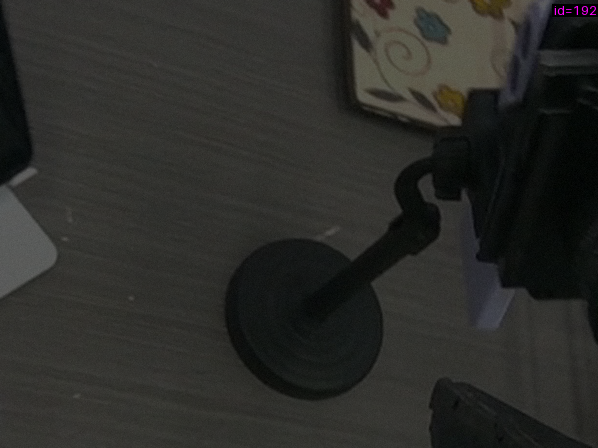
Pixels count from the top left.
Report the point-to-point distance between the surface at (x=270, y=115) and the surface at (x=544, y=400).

I get 29.6 cm.

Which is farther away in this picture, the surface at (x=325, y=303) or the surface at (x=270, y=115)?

The surface at (x=270, y=115), I'd say.

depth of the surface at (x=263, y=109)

About 58.8 cm from the camera.

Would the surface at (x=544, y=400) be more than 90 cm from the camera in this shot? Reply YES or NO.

NO

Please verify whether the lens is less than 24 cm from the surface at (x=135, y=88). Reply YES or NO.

NO

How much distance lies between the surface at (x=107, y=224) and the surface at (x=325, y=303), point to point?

About 14.9 cm apart.

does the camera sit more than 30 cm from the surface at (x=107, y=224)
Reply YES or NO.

YES

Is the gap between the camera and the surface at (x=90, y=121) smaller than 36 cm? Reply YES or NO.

NO

